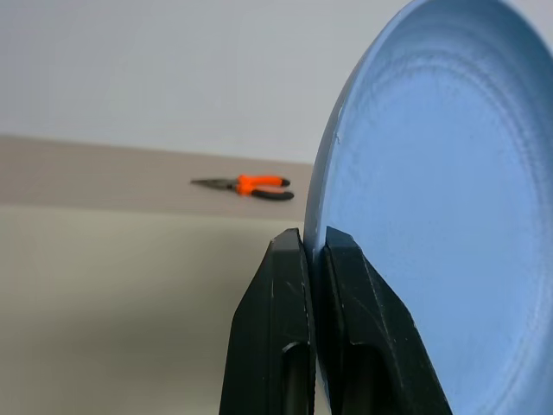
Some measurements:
The estimated depth of the spot at x=404, y=118 from the camera is 13 cm.
As far as I can tell, the spot at x=498, y=229 is 17 cm from the camera.
Measured in 3D, the distance from the spot at x=308, y=305 to the spot at x=527, y=130 is 18 cm.
Measured in 3D, the distance from the spot at x=467, y=175 to the spot at x=270, y=190 is 41 cm.
The spot at x=467, y=175 appears at a camera distance of 16 cm.
